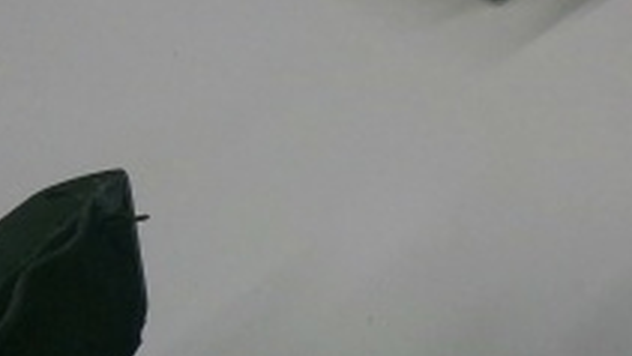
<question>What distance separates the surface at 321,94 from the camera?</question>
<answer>Maybe 212 mm.</answer>
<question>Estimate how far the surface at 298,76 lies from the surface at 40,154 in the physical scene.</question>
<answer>Around 86 mm, point to point.</answer>
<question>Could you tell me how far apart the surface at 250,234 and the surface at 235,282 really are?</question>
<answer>Roughly 16 mm in a straight line.</answer>
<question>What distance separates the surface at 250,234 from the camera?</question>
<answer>Around 174 mm.</answer>
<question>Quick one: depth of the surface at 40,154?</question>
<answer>It's 217 mm away.</answer>
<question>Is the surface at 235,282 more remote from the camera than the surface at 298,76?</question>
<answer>No.</answer>
